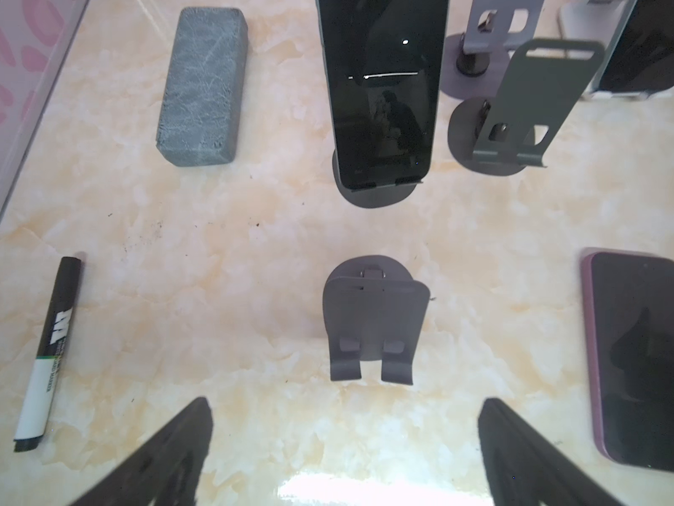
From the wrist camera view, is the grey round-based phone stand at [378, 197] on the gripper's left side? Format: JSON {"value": false}
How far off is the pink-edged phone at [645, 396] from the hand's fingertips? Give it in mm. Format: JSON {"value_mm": 257}
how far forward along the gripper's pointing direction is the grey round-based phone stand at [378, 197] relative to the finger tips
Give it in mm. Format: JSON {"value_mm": 198}
